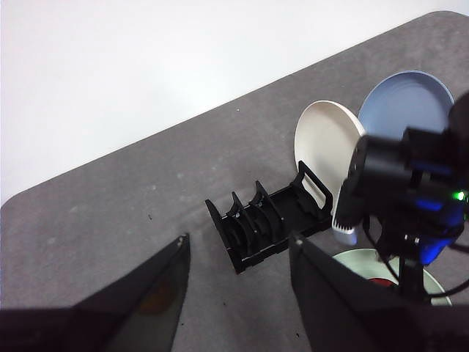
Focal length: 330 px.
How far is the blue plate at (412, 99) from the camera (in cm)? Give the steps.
Actual size ≈ 17.2 cm
Edges: (359, 112), (452, 96)
Apparent size = √((452 - 359)² + (112 - 96)²) = 94 px
Depth = focal length × actual size / apparent size = 330 × 17.2 / 94 = 60.4 cm
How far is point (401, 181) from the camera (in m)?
0.289
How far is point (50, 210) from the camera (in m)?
0.782
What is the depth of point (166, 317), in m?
0.101
